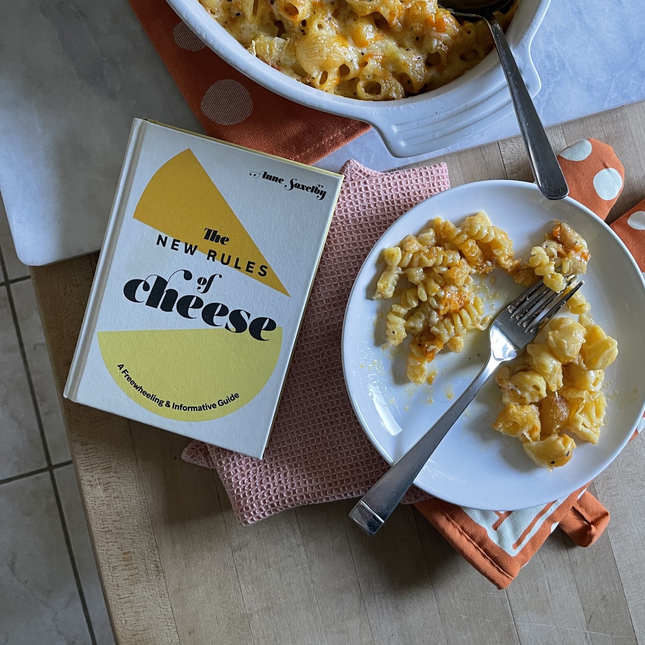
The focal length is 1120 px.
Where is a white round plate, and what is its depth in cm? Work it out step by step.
Pixel: (473, 434)
Endpoints: (418, 482), (602, 223)
Apparent span = √((602 - 418)² + (482 - 223)²) = 318 px
Actual span ≈ 20.4 cm
Distance = focal length · actual span / apparent span = 1120 · 20.4 / 318 = 71.8 cm
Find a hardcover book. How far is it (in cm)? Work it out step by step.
Pixel: (202, 287)
Endpoints: (166, 426), (235, 149)
Apparent span = √((235 - 166)² + (426 - 149)²) = 285 px
Actual span ≈ 18.3 cm
Distance = focal length · actual span / apparent span = 1120 · 18.3 / 285 = 71.9 cm
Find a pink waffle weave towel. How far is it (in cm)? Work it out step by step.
Pixel: (316, 369)
Endpoints: (270, 513), (391, 173)
Apparent span = √((391 - 270)² + (513 - 173)²) = 361 px
Actual span ≈ 23.6 cm
Distance = focal length · actual span / apparent span = 1120 · 23.6 / 361 = 73.2 cm
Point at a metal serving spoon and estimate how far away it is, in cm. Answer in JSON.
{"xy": [483, 4], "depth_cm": 69.4}
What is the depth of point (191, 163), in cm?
71.6
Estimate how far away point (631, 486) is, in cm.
77.7
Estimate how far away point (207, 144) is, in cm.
71.5
